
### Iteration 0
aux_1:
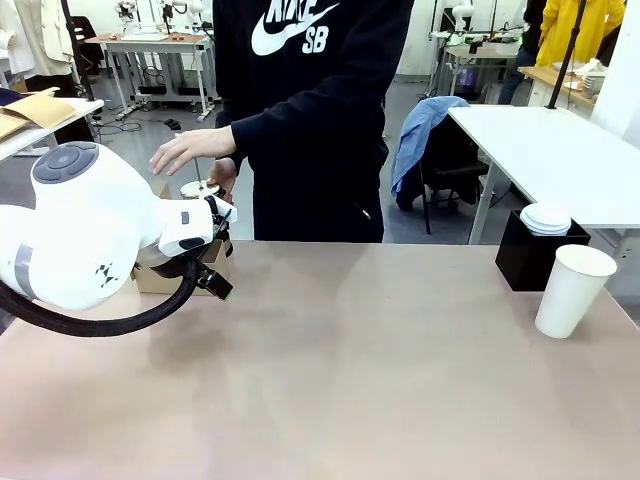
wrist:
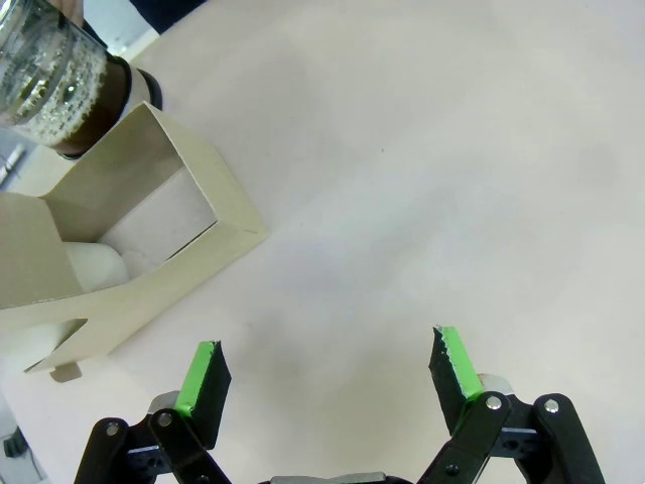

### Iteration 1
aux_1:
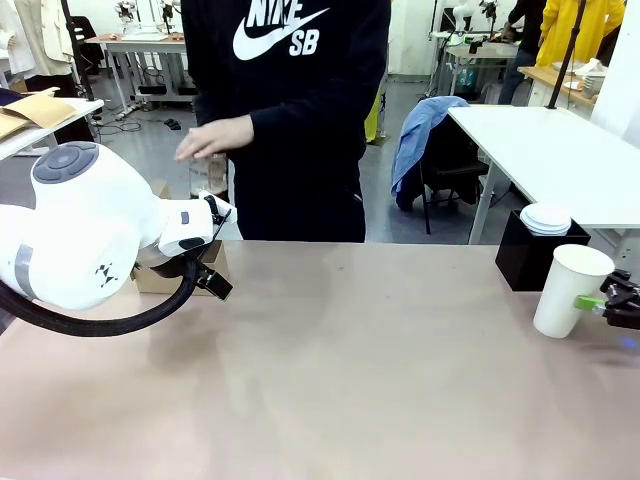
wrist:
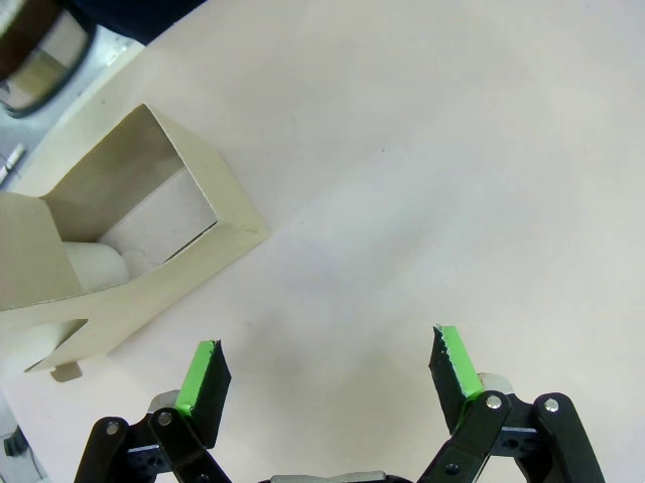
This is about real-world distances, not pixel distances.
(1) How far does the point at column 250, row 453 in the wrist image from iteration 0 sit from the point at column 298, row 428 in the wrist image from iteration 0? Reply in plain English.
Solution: My estimate is 4.5 cm.
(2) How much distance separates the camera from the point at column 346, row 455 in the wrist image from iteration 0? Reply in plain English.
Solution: Looks like 23.0 cm.
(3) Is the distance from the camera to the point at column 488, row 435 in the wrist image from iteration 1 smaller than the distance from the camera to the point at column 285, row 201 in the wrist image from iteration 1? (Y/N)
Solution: Y
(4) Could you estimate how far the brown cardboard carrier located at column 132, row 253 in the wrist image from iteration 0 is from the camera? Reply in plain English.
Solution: That's 26.2 cm.
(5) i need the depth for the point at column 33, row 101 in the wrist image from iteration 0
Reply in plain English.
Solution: About 14.2 cm from the camera.
